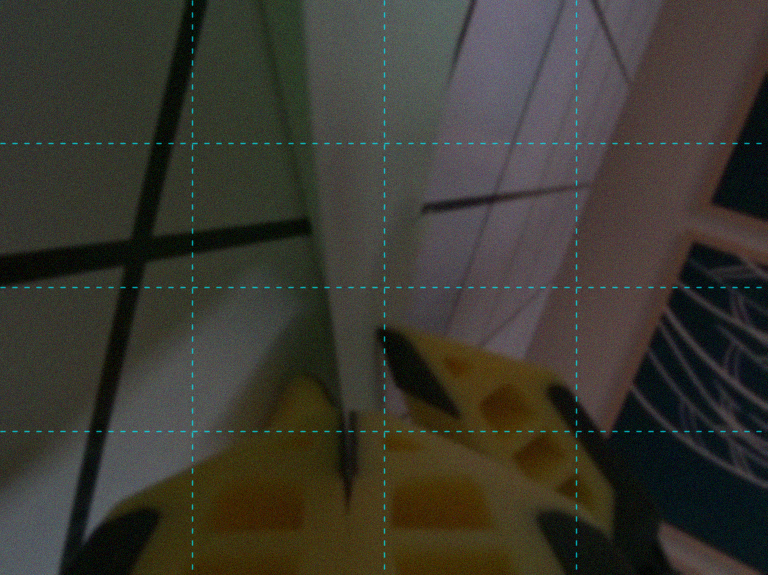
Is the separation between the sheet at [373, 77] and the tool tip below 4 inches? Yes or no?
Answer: Yes
